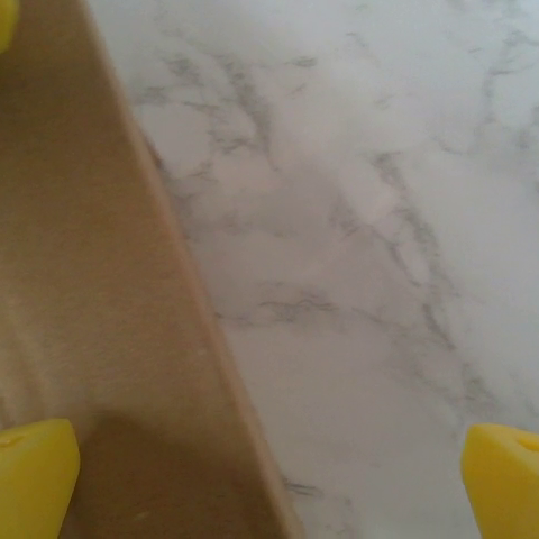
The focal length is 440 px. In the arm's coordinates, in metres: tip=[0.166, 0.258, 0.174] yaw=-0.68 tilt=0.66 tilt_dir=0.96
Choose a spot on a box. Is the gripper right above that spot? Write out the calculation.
Box: at (42, 281)
Spot straight below the gripper: (269, 443)
Error right in the image ≈ -0.053 m
Error up in the image ≈ 0.035 m
Image right, in the arm's axes = (cos(yaw), sin(yaw)) = (cos(-0.68), sin(-0.68)) = (0.778, -0.629)
Image up, in the arm's axes = (-sin(yaw), cos(yaw)) = (0.629, 0.778)
Move = error right × image right + error up × image up = -0.053 × (0.778, -0.629) + 0.035 × (0.629, 0.778) = (-0.019, 0.061) m
New position = tip + move = (0.166, 0.258) + (-0.019, 0.061) = (0.147, 0.319) m
Distance to move = √((-0.019)² + 0.061²) = 0.064 m
Lined up (within 0.02 m)? 0.064 ≥ 0.02, so no
